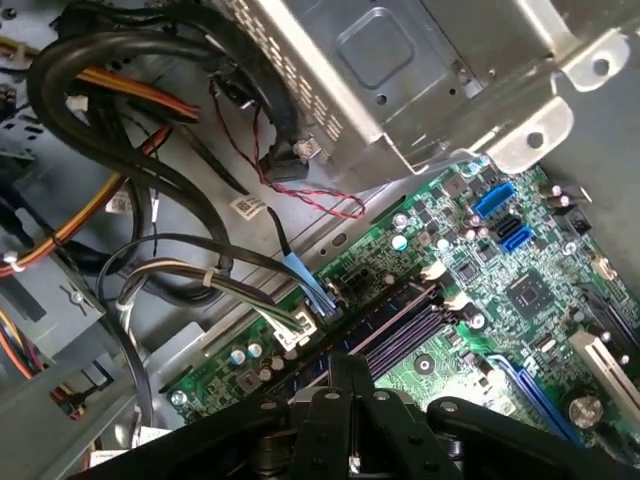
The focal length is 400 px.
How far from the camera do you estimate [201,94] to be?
0.718 feet

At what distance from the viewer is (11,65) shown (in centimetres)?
14.6

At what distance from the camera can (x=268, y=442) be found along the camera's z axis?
9.9 cm

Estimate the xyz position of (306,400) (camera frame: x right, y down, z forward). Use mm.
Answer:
(-4, 46, 115)

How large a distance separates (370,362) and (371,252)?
61mm

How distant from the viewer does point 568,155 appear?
0.645 feet

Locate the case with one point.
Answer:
(401, 61)

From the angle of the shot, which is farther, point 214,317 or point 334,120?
point 214,317

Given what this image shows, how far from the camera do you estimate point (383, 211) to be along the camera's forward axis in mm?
226

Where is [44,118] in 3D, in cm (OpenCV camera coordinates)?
(-8.6, -3.9, 12.1)

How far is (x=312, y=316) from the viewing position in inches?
8.12

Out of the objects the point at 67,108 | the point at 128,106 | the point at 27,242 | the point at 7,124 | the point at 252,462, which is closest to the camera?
the point at 252,462

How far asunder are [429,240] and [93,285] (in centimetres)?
17.5

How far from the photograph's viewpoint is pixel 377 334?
19.8 centimetres

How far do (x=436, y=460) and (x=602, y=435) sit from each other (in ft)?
0.728

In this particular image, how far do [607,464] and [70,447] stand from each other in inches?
6.83

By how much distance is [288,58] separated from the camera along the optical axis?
0.342 feet

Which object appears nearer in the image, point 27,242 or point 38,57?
point 38,57
